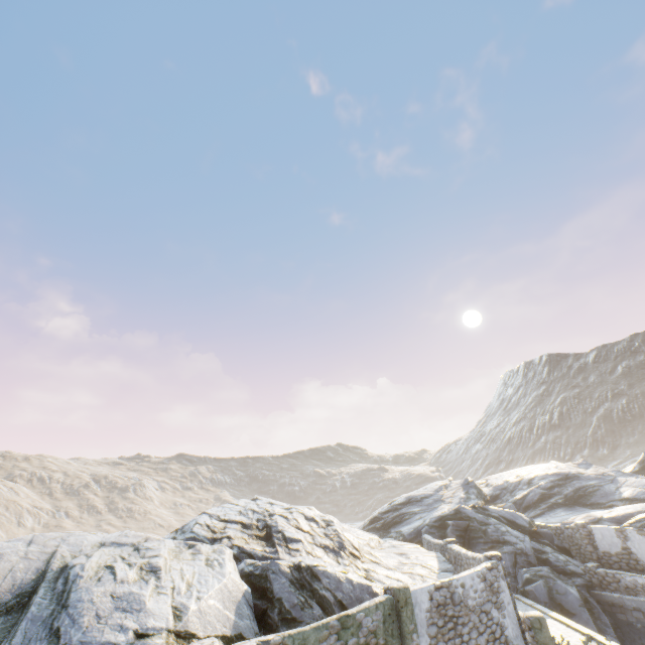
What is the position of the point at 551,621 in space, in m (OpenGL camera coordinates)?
(10.73, -13.98, -15.09)

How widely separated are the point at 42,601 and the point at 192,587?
3897mm

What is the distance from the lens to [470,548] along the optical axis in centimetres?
2192

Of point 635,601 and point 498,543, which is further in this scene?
point 498,543

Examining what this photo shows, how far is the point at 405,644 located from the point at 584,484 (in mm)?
29719

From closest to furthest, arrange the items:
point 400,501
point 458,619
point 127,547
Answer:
point 458,619
point 127,547
point 400,501

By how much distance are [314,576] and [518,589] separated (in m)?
14.6

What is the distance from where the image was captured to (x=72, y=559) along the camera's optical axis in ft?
36.4

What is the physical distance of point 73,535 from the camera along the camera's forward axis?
12602mm

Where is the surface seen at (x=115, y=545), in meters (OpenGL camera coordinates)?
(-7.96, -8.58, -12.39)

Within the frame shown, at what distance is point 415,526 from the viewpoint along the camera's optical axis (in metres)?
26.6

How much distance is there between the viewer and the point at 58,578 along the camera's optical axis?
9.75m

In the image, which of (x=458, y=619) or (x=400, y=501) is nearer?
(x=458, y=619)

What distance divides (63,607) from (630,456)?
104 meters

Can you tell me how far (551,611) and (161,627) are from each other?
1830 cm

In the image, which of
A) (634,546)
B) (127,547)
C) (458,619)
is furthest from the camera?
(634,546)

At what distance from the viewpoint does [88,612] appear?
8.34m

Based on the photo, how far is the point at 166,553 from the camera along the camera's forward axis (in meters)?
11.7

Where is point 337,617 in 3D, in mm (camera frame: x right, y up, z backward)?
(424, -8555, -9359)

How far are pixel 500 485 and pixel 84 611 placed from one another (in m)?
36.3

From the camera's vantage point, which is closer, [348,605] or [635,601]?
[348,605]

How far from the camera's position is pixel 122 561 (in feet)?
35.3

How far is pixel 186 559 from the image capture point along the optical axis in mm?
11867
